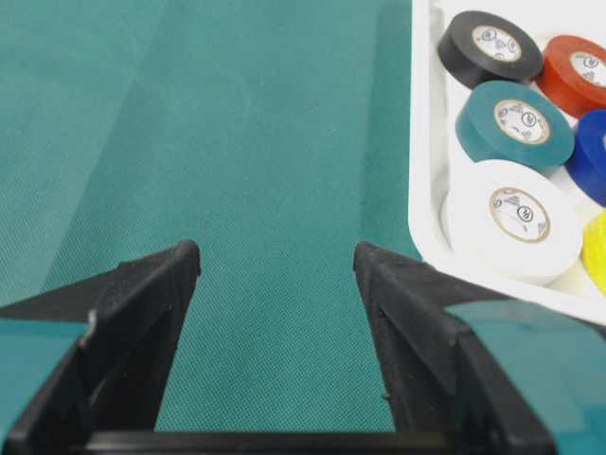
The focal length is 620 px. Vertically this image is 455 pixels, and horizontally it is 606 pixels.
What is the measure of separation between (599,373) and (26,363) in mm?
75

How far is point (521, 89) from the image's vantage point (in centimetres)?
40.0

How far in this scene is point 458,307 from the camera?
99 millimetres

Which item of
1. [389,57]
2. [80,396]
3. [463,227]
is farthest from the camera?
[389,57]

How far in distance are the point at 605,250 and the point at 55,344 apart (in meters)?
0.323

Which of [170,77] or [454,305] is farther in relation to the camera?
[170,77]

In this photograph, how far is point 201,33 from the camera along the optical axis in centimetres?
38.5

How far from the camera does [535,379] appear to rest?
0.079m

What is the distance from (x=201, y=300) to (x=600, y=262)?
8.62 inches

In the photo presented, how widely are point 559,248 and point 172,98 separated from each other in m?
0.228

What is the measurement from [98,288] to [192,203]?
0.204 metres

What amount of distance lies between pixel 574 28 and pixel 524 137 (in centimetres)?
16.2

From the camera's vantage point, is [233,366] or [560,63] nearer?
[233,366]

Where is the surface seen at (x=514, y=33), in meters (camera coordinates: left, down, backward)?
(-0.154, -0.145, -0.439)

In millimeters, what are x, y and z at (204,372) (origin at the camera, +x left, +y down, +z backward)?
(40, 58, -263)

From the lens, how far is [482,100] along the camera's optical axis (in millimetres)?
385

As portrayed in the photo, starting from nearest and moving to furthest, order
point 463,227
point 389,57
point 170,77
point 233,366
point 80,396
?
point 80,396 < point 233,366 < point 463,227 < point 170,77 < point 389,57

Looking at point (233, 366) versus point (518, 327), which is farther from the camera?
point (233, 366)

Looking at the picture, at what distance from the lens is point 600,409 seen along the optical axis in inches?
3.10

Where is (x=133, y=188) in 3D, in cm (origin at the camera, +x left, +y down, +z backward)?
(8.3, -2.4, -30.7)

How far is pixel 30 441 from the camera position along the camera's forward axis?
0.255ft

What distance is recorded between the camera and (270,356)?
0.275m

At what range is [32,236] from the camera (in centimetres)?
27.8
